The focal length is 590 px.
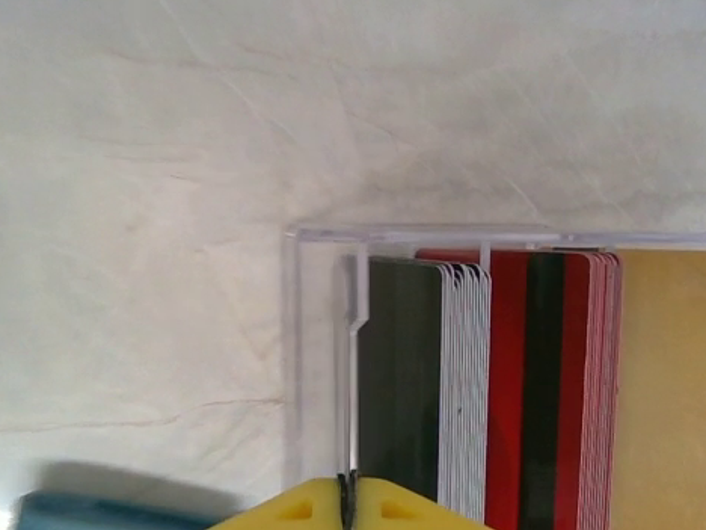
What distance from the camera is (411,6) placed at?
205 mm

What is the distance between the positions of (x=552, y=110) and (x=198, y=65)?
124 mm

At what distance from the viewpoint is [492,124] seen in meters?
0.21

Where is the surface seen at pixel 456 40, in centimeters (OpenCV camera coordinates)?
(3.6, -7.7, 20.8)

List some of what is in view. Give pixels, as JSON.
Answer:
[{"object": "clear box", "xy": [512, 233]}]

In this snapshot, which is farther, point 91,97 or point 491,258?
point 91,97

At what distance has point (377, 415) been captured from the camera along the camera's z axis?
16.6 centimetres

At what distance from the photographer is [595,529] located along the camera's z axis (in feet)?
0.53

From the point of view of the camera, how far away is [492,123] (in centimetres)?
21.3

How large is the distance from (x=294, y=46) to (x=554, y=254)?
0.355 ft

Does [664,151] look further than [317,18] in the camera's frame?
Yes

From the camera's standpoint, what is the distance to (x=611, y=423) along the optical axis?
0.522 feet

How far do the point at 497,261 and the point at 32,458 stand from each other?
162 mm

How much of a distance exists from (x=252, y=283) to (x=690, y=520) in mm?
146

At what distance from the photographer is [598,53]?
0.717 feet

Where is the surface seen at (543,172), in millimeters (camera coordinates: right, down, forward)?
(69, -33, 217)

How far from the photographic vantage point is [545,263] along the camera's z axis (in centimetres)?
16.0
